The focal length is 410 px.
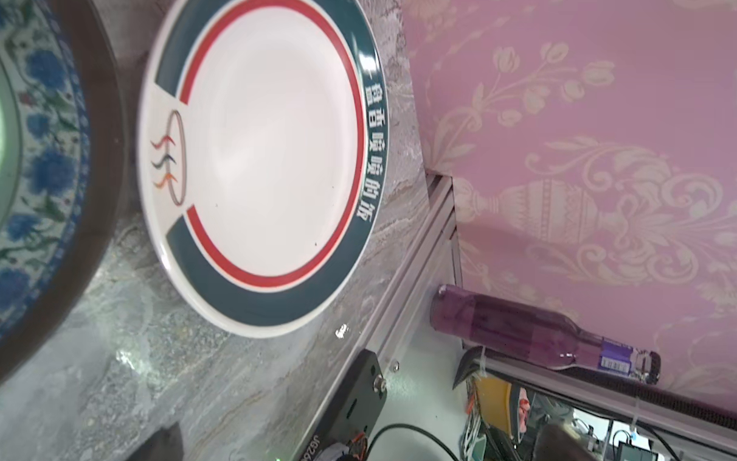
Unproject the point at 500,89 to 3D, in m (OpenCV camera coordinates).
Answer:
(0.125, -0.126, 0.388)

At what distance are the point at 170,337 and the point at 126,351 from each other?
20mm

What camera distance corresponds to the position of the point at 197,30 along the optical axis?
15.6cm

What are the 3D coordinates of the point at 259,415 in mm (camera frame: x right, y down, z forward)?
(-65, 103, 248)

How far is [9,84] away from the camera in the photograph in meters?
0.115

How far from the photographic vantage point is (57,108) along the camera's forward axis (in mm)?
124

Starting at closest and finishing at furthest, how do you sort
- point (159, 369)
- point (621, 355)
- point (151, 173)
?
point (151, 173) → point (159, 369) → point (621, 355)

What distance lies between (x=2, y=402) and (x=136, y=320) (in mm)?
47

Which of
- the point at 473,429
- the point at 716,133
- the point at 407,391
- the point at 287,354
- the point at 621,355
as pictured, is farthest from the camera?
the point at 473,429

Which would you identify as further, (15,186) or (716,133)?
(716,133)

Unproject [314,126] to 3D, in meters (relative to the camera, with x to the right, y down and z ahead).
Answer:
(-0.032, -0.058, 0.240)

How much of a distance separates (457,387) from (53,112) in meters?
0.626

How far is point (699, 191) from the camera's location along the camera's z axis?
0.364 meters

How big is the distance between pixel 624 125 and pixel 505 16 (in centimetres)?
13.7

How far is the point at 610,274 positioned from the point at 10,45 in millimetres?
519

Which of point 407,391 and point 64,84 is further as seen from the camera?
point 407,391

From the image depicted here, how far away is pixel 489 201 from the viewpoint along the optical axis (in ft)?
1.568

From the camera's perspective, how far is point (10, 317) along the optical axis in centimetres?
12.0

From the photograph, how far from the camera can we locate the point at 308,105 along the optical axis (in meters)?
0.231

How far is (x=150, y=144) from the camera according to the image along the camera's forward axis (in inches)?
5.59

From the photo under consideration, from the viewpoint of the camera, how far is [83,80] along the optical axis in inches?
4.89

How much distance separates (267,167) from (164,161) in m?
0.066
